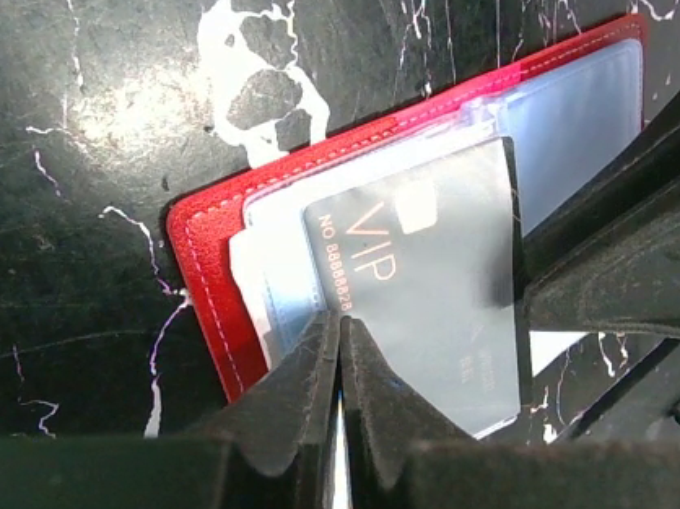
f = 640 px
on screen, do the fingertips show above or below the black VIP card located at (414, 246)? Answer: below
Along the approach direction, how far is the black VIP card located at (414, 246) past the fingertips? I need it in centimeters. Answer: 1.5
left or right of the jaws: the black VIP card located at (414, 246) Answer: right
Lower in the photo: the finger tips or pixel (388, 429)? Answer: pixel (388, 429)
